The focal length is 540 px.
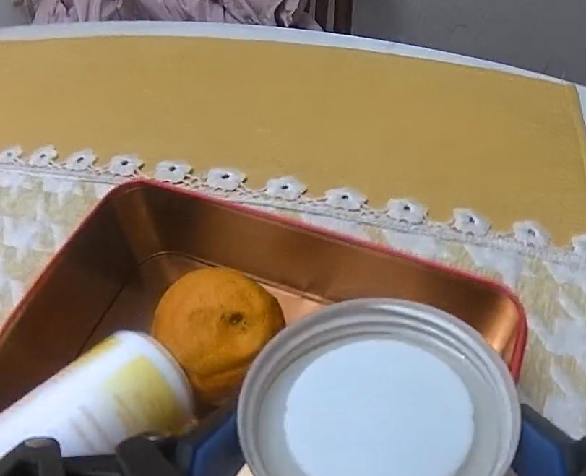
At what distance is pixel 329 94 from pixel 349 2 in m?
0.594

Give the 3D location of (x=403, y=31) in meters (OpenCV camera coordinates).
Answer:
(0.227, -0.457, 1.102)

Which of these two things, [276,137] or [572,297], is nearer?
[572,297]

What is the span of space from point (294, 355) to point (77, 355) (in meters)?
0.152

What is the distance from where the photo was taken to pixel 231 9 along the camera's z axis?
86.2cm

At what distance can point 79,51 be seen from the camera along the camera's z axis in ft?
1.481

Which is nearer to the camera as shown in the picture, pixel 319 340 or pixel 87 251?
pixel 319 340

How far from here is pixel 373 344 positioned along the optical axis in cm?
12.6

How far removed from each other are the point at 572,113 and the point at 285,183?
0.725 ft

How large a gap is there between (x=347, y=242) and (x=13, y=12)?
37.39 inches

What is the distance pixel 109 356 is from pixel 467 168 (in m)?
0.236

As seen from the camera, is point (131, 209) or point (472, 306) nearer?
point (472, 306)

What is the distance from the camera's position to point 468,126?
0.343m

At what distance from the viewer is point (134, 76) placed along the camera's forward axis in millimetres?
409

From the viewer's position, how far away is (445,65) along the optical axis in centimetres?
39.4

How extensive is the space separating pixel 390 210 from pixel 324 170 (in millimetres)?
50

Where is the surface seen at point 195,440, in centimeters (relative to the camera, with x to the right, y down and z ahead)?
(-2.2, 4.3, 10.8)

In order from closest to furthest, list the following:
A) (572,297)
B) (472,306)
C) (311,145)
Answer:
(472,306) → (572,297) → (311,145)

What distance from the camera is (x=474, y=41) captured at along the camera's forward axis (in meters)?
1.067

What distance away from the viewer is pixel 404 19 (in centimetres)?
107.8

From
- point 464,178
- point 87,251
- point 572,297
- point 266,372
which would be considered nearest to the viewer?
point 266,372

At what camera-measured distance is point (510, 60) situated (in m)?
1.072

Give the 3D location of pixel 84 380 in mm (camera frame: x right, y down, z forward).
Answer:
(-70, 45, 165)
